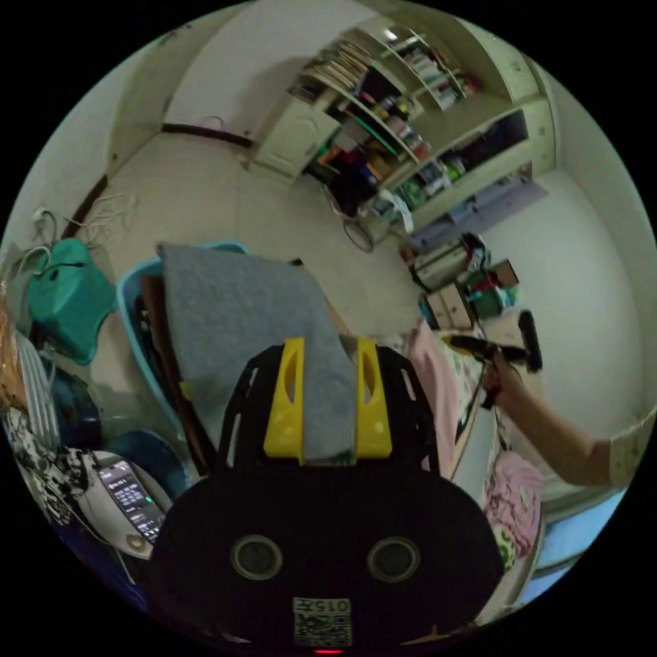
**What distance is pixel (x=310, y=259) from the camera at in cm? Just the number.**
145

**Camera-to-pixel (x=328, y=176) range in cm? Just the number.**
198

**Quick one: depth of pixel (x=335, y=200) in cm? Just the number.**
203

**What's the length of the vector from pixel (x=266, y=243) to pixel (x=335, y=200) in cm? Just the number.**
137

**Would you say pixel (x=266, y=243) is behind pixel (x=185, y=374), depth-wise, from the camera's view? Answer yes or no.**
Yes.

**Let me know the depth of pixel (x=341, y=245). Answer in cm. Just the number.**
181

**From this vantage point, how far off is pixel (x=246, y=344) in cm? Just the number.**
33

